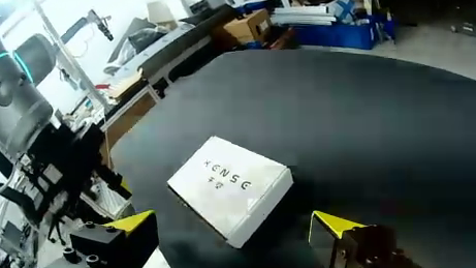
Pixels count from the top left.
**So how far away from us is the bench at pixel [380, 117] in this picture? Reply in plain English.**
35.9cm or so.

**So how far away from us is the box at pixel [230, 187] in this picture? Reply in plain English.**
35.4cm or so.

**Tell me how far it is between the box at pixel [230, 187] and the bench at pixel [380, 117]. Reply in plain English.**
Looks like 32.3cm.

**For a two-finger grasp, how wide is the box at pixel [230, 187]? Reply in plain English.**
It's about 14.5cm across.

